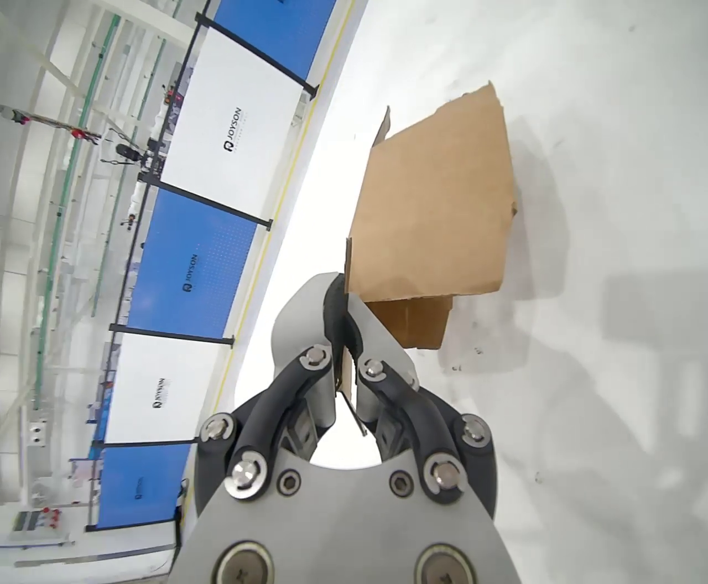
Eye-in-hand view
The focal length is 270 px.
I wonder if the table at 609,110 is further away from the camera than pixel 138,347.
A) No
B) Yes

A

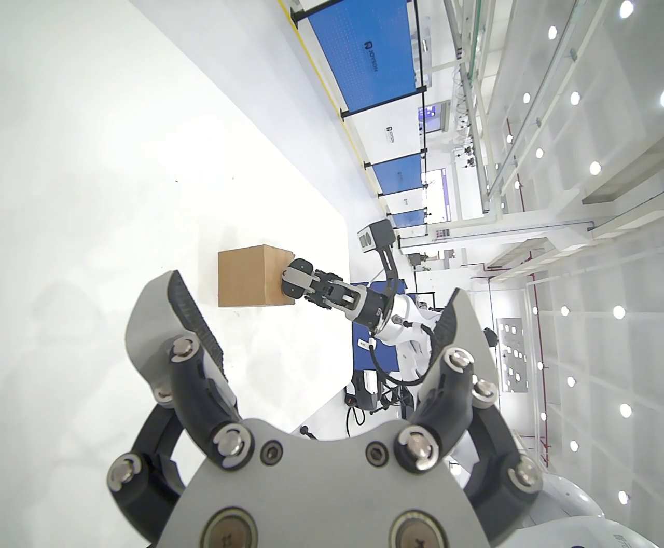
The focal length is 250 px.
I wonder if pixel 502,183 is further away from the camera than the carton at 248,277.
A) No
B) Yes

B

